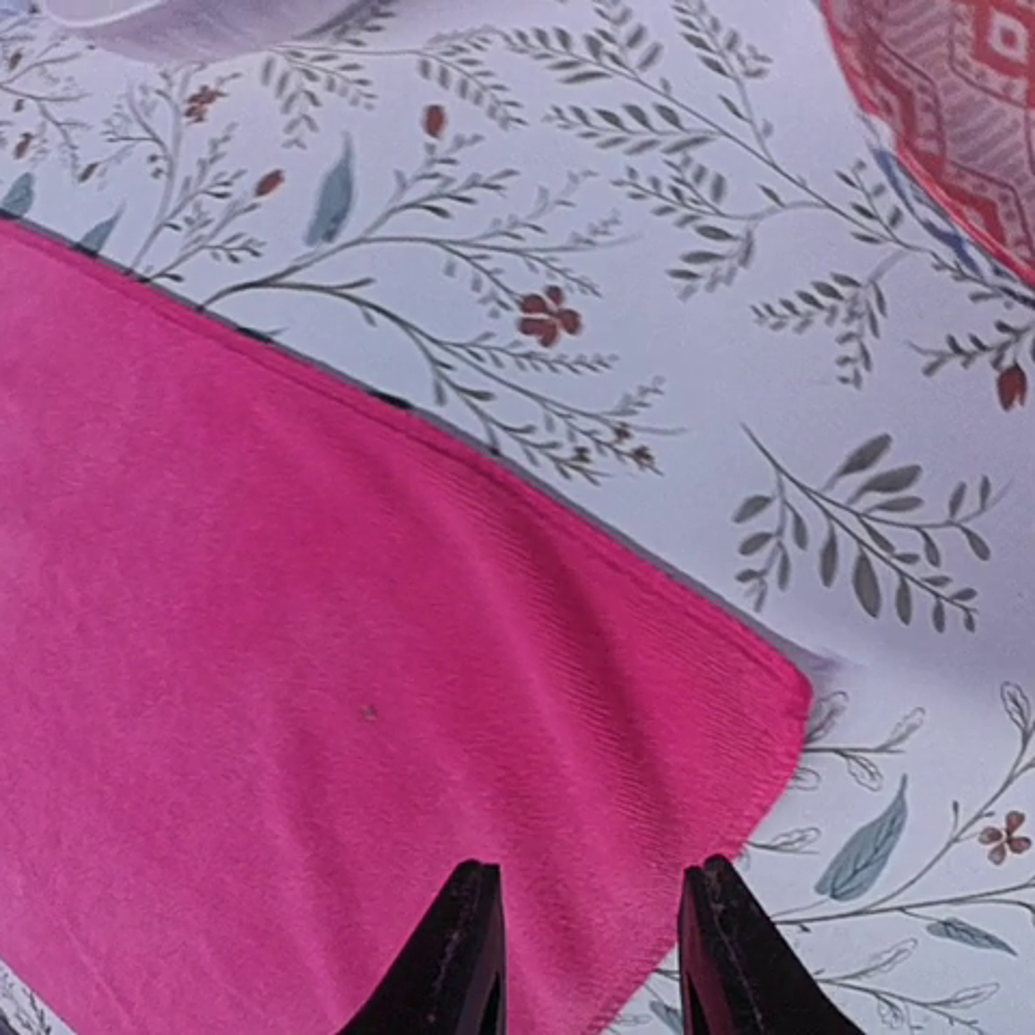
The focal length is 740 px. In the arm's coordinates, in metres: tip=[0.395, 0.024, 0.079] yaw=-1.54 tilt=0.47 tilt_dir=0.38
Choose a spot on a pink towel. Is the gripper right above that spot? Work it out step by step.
Pink towel: at (249, 656)
Going straight down, the gripper lands at: (640, 746)
Gap right in the image ~ -0.102 m
Gap up in the image ~ 0.017 m
Image right, in the arm's axes = (cos(yaw), sin(yaw)) = (cos(-1.54), sin(-1.54)) = (0.031, -1.000)
Image up, in the arm's axes = (-sin(yaw), cos(yaw)) = (1.000, 0.031)
Move = gap right * image right + gap up * image up = -0.102 * (0.031, -1.000) + 0.017 * (1.000, 0.031) = (0.014, 0.103) m
Target = tip + move = (0.395, 0.024) + (0.014, 0.103) = (0.409, 0.127) m
Length of the move = sqrt(0.014**2 + 0.103**2) = 0.104 m
Lined up (within 0.02 m)? 0.104 >= 0.02, so no
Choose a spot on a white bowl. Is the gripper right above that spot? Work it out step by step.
White bowl: at (149, 31)
Going straight down, the gripper lands at: (640, 746)
Gap right in the image ~ -0.097 m
Gap up in the image ~ 0.163 m
Image right, in the arm's axes = (cos(yaw), sin(yaw)) = (cos(-1.54), sin(-1.54)) = (0.031, -1.000)
Image up, in the arm's axes = (-sin(yaw), cos(yaw)) = (1.000, 0.031)
Move = gap right * image right + gap up * image up = -0.097 * (0.031, -1.000) + 0.163 * (1.000, 0.031) = (0.160, 0.102) m
Target = tip + move = (0.395, 0.024) + (0.160, 0.102) = (0.555, 0.126) m
Length of the move = sqrt(0.160**2 + 0.102**2) = 0.190 m
Lined up (within 0.02 m)? 0.190 >= 0.02, so no
